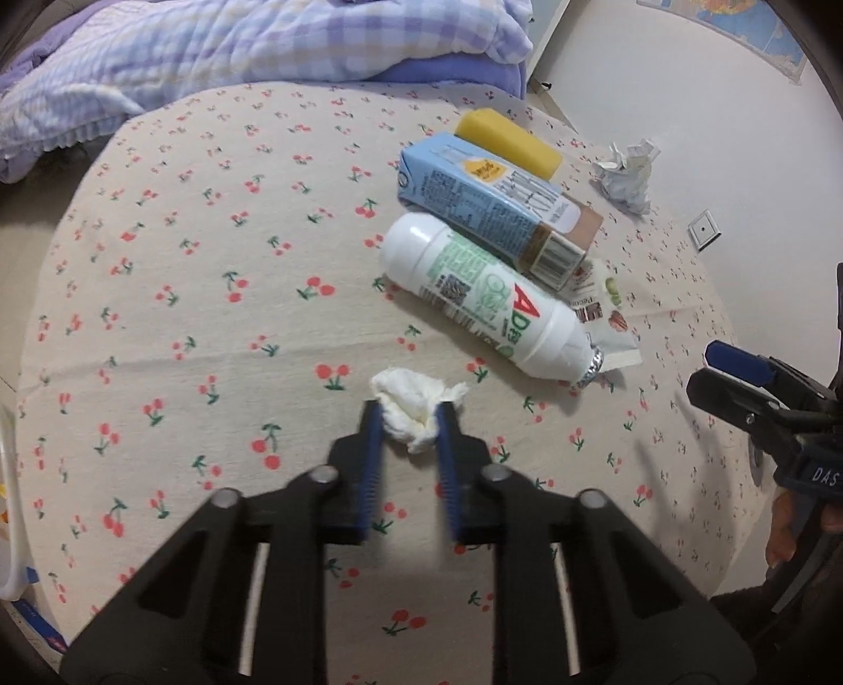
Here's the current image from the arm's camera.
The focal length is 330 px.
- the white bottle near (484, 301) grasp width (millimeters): 33
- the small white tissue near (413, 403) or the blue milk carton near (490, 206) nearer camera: small white tissue
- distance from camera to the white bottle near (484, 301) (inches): 5.3
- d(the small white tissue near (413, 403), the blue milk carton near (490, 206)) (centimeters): 10.7
